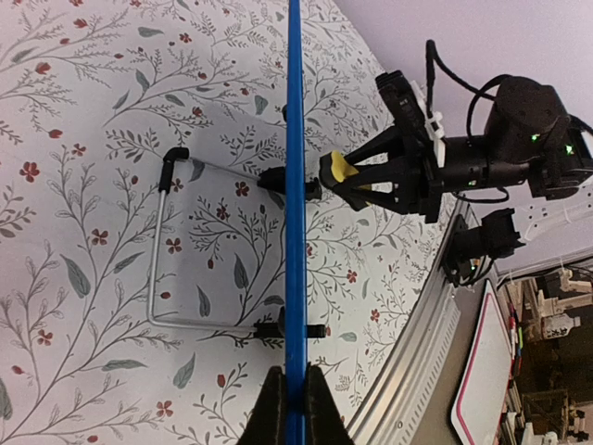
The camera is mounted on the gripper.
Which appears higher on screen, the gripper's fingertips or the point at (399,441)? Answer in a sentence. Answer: The gripper's fingertips are higher in the 2D image.
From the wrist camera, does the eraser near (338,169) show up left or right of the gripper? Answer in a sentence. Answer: To bring the tool in line with the eraser near (338,169), nudge it right.
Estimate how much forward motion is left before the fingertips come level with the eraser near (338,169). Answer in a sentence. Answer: Depth-wise, along the approach, the eraser near (338,169) lies in front of the fingers by 236 millimeters.
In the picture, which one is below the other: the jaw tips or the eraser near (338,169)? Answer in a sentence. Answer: In the picture, the jaw tips are below the eraser near (338,169).
